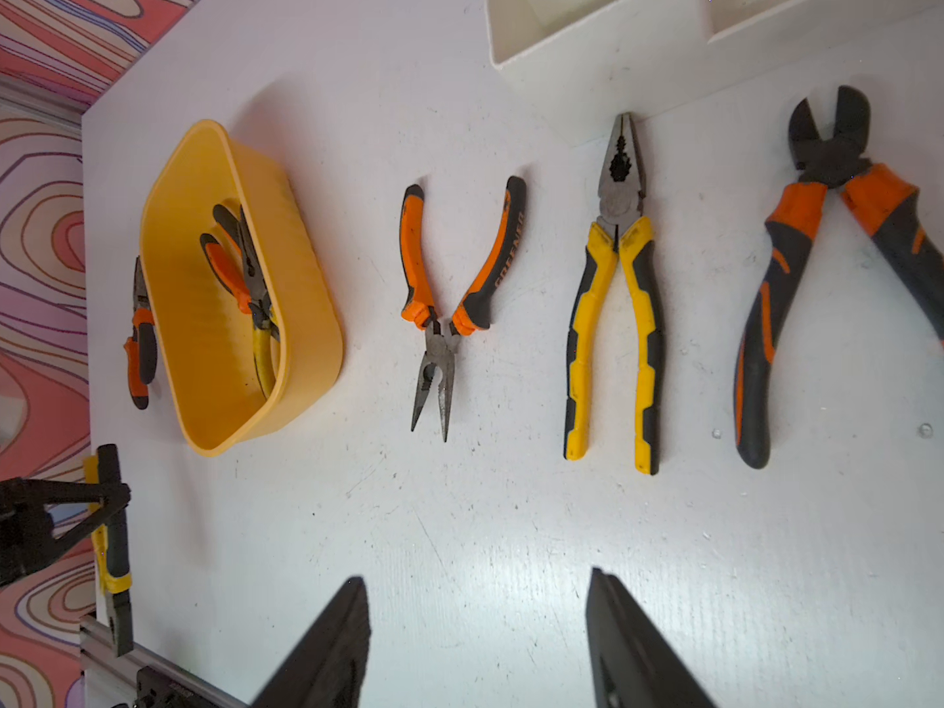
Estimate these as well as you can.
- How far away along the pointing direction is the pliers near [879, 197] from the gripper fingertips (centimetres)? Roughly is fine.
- Close to 13 cm.
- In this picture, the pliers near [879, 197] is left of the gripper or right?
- Pretty sure it's right.
